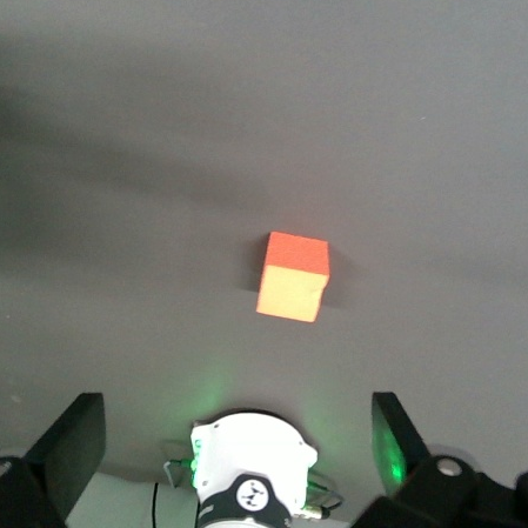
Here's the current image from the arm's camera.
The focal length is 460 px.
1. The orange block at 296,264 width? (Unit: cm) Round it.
6 cm
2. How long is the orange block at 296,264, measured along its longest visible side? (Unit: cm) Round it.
9 cm
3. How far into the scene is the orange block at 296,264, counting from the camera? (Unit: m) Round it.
0.44 m
